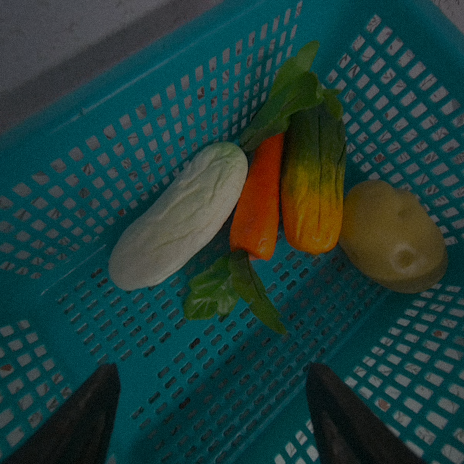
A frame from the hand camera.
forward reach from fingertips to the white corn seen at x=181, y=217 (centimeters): 11
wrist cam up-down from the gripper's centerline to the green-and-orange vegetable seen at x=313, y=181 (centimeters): up 3
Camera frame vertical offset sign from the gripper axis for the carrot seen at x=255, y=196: up
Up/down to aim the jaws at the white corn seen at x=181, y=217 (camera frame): up
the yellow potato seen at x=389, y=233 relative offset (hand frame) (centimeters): right 13, up 0, forward 10
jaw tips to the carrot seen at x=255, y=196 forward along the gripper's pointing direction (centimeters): 13
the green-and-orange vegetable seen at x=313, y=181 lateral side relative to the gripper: right
